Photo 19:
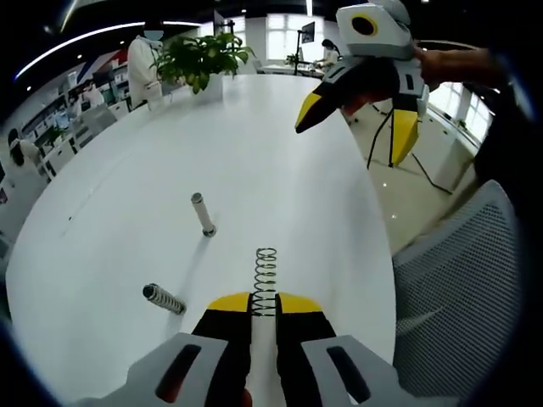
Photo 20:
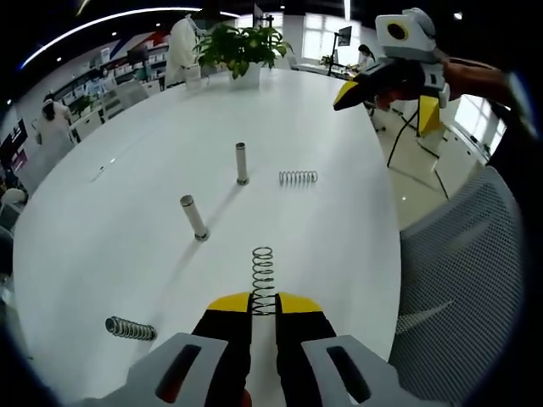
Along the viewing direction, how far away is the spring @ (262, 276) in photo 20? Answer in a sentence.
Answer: I'd estimate 161 mm.
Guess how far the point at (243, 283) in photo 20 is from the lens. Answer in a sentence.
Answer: The depth is 155 mm.
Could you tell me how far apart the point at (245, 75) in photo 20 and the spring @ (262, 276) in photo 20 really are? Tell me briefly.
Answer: ~761 mm
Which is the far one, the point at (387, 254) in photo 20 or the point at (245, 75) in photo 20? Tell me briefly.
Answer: The point at (245, 75) in photo 20, by depth.
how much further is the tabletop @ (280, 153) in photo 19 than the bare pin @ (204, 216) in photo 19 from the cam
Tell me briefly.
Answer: Approximately 141 mm.
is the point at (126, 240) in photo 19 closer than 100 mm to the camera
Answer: no
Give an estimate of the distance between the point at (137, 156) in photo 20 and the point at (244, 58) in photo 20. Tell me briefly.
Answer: Close to 566 mm.
